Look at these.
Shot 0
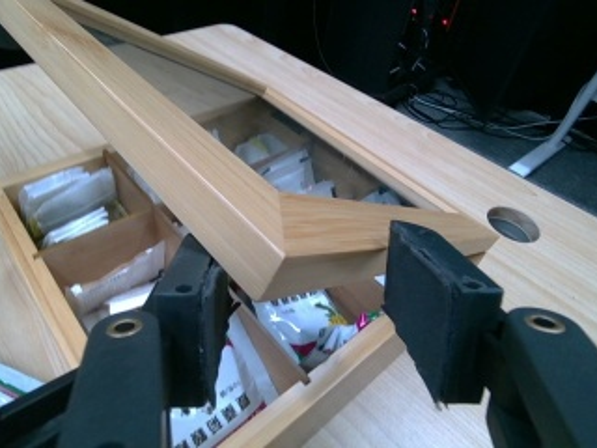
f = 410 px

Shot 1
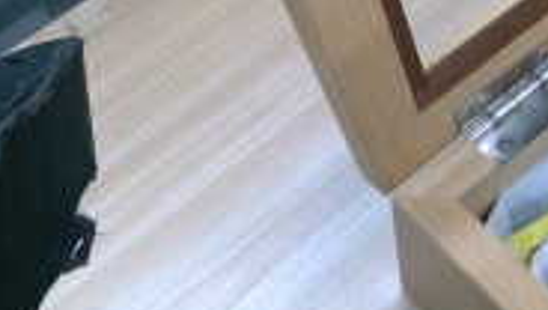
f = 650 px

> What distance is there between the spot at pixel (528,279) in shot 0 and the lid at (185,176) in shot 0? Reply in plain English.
The straight-line distance between the spot at pixel (528,279) in shot 0 and the lid at (185,176) in shot 0 is 349 mm.
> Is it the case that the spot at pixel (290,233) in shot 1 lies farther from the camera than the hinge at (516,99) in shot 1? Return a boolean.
True
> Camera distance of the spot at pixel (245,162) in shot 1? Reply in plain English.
The depth of the spot at pixel (245,162) in shot 1 is 276 mm.
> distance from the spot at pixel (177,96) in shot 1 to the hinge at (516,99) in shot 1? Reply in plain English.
The distance separating the spot at pixel (177,96) in shot 1 and the hinge at (516,99) in shot 1 is roughly 166 mm.
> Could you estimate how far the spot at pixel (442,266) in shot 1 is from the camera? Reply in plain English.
The scene depth at the spot at pixel (442,266) in shot 1 is 174 mm.
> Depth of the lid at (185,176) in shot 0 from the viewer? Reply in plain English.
The scene depth at the lid at (185,176) in shot 0 is 89 mm.
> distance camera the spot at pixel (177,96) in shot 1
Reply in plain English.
The spot at pixel (177,96) in shot 1 sits 301 mm from the camera.
